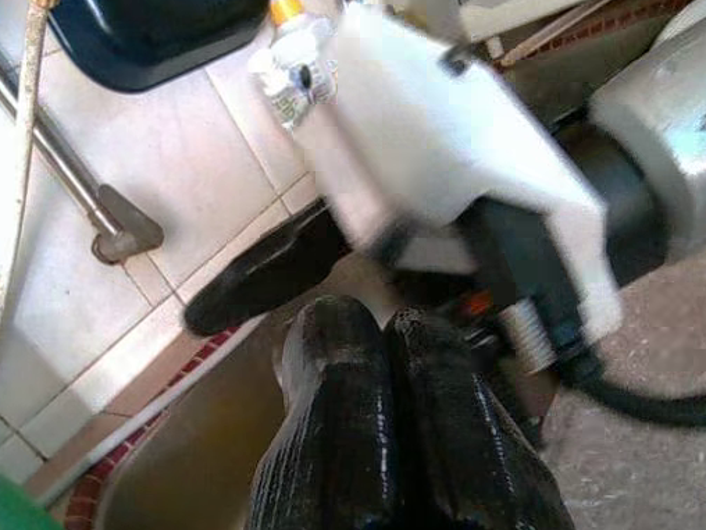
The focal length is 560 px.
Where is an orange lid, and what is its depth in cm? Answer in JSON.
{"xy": [289, 6], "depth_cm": 64.7}
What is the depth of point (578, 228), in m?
0.12
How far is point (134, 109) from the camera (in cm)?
55.1
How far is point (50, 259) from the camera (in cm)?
48.1
